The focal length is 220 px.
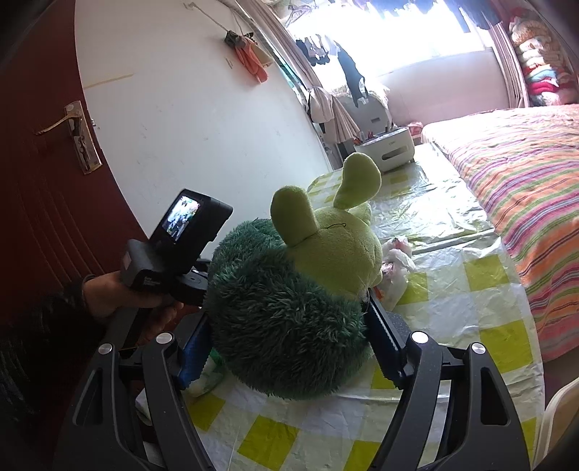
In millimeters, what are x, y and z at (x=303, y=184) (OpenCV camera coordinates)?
(76, -315, 1296)

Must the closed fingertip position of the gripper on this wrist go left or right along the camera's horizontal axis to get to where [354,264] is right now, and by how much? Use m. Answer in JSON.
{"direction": "right", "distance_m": 0.028}

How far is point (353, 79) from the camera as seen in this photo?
59.76 inches

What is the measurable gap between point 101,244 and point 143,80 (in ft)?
2.135

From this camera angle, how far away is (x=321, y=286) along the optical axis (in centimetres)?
9.1

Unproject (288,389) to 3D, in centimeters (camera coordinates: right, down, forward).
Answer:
(-0.1, 6.4, 7.8)

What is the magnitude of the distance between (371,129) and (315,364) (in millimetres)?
2200

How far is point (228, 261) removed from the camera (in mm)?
102

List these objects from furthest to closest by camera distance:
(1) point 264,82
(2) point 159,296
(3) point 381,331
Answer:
1. (1) point 264,82
2. (2) point 159,296
3. (3) point 381,331

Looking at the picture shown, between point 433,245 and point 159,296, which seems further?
point 433,245

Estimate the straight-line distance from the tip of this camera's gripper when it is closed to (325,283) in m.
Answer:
0.042

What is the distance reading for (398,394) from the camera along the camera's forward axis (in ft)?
0.485

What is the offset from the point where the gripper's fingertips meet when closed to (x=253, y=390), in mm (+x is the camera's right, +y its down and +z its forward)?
(-47, 151, 94)

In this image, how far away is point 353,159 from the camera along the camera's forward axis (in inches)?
4.49

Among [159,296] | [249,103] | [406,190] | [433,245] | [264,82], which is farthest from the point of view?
[264,82]

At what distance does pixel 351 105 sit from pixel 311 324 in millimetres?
2111

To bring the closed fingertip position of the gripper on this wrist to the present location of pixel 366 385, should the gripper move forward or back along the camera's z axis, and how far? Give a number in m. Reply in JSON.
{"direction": "forward", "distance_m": 0.045}

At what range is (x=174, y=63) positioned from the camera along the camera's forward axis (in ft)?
2.098

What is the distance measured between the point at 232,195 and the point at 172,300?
700mm

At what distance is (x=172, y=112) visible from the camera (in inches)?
25.24

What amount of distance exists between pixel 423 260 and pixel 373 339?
0.250m

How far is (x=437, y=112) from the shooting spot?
1.840 metres

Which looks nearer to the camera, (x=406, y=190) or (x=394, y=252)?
(x=394, y=252)

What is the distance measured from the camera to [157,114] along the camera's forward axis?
59.0cm

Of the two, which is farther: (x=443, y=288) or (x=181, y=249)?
(x=443, y=288)

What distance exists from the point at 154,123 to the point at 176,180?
9.04 inches

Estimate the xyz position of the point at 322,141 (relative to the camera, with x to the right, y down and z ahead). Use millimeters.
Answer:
(266, -797, 1715)
